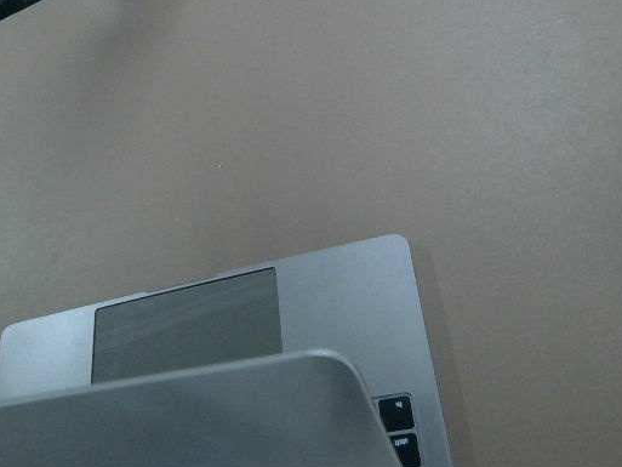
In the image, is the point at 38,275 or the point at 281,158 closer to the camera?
the point at 281,158

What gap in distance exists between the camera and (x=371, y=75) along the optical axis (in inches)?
15.42

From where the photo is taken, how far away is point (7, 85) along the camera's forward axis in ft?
1.740

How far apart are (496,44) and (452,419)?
238mm

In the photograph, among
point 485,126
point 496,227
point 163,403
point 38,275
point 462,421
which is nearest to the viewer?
point 163,403

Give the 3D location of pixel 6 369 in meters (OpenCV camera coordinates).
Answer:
(-0.217, 0.097, 0.399)

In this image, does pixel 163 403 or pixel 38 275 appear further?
pixel 38 275

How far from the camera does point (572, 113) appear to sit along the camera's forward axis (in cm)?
33.3

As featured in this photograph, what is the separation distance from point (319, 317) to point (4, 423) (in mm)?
179

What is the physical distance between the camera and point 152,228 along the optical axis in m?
0.409

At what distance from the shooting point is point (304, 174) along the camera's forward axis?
382 mm

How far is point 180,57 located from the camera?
0.463 metres

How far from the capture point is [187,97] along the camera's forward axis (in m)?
0.444

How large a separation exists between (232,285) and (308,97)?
14.7 cm

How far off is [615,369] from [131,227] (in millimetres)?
324

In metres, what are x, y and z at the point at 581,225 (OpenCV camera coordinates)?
(0.149, -0.005, 0.309)

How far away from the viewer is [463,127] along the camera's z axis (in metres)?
0.354

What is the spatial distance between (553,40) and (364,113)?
12.7cm

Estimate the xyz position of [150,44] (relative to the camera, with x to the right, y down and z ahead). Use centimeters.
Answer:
(-13.8, -16.3, 48.1)

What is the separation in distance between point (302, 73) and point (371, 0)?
75 millimetres

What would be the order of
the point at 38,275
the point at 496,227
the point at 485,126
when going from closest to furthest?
the point at 496,227, the point at 485,126, the point at 38,275

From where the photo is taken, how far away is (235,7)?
0.462 metres

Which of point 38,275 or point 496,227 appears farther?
point 38,275
